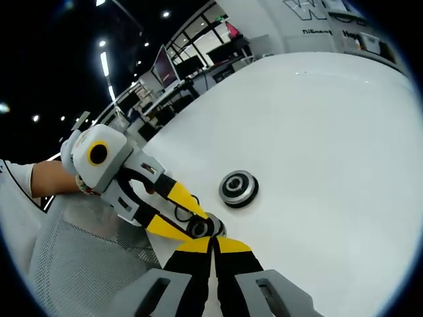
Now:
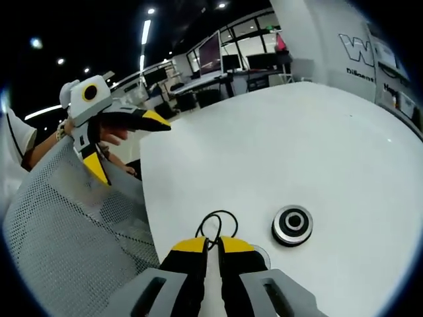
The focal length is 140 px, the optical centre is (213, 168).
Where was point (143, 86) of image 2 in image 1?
[121, 115]
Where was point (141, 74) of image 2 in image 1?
[115, 105]
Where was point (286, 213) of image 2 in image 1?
[227, 180]
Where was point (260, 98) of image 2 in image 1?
[218, 91]
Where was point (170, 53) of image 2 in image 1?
[135, 75]
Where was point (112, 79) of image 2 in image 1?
[90, 118]
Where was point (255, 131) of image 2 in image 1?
[211, 122]
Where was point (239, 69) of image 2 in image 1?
[204, 68]
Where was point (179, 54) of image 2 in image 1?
[144, 73]
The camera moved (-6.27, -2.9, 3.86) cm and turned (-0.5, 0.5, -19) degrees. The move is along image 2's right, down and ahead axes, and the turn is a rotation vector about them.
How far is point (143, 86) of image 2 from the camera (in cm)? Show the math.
Match in image 1: (121, 115)
Lens distortion: too large to triangulate
Depth by eye ≈ 404.3 cm
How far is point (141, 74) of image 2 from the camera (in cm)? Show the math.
Match in image 1: (115, 105)
Lens distortion: too large to triangulate
Depth by eye ≈ 383.1 cm
